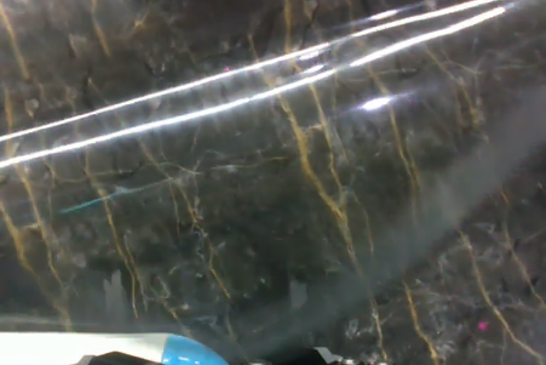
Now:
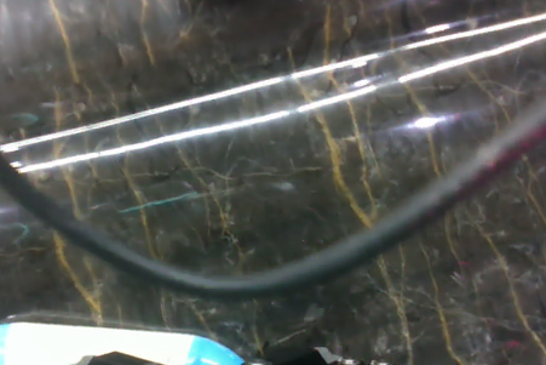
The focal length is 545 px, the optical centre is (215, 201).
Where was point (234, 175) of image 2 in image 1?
[201, 169]
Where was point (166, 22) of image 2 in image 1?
[119, 10]
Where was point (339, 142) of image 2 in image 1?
[306, 130]
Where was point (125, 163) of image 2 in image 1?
[85, 159]
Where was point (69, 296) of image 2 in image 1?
[34, 302]
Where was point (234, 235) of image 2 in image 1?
[204, 230]
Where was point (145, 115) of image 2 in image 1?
[105, 111]
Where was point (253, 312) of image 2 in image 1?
[226, 305]
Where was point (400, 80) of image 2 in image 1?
[361, 62]
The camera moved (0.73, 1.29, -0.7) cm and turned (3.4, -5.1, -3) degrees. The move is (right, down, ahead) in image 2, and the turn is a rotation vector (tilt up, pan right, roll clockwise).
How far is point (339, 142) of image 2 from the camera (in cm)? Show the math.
Same point in image 1: (306, 130)
Lens distortion: small
Corrected for the turn = (306, 130) rotated by (-3.4, 5.1, 3) degrees = (359, 168)
Disparity in y = 168 − 142 = 26 px
Pixels from centre = 168 − 201 = -33 px
Depth = (focal length × move down − pixels from centre × move ahead) ÷ disparity = (545 × 1.29 − (-33) × (-0.7)) ÷ 26 = (703.05 − 23.1) ÷ 26 = 679.95 ÷ 26 = 26.2 cm
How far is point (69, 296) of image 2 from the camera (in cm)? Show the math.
Same point in image 1: (34, 302)
Lens distortion: small
Corrected for the turn = (34, 302) rotated by (-3.4, 5.1, 3) degrees = (79, 325)
Disparity in y = 325 − 296 = 29 px
Pixels from centre = 325 − 201 = 124 px
Depth = (focal length × move down − pixels from centre × move ahead) ÷ disparity = (545 × 1.29 − 124 × (-0.7)) ÷ 29 = (703.05 − (-86.8)) ÷ 29 = 789.85 ÷ 29 = 27.2 cm
